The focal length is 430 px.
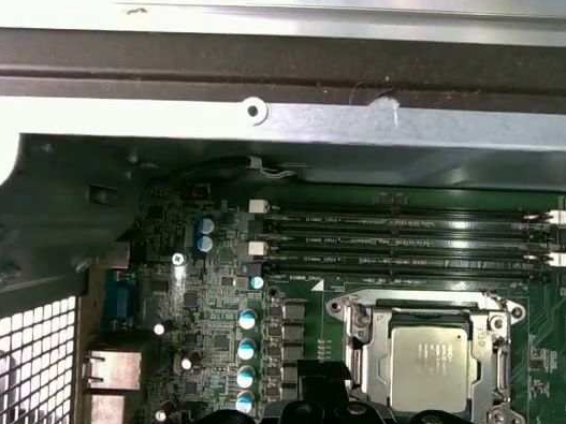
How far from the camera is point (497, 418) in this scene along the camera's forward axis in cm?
21.2

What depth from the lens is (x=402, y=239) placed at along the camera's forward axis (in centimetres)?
21.9

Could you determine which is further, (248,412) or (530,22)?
(530,22)

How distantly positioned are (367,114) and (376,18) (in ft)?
0.686

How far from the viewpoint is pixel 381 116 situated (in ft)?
0.243

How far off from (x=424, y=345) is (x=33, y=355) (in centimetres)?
17.1

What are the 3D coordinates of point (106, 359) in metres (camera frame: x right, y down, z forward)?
(-0.079, 0.066, 0.191)

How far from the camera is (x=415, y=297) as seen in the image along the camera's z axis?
8.59 inches

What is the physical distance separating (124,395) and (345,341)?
0.107 metres

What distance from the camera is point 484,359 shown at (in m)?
0.211

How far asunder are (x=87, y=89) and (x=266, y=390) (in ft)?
0.605

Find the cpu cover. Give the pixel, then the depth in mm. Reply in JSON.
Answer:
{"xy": [372, 362], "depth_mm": 212}

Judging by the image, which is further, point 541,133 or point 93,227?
point 93,227

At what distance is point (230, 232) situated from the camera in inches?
8.75

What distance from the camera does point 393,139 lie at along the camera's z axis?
74 mm

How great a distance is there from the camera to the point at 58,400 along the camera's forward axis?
0.175m

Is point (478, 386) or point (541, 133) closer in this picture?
point (541, 133)

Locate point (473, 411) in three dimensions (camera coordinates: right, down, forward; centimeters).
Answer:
(9.4, 9.9, 21.0)
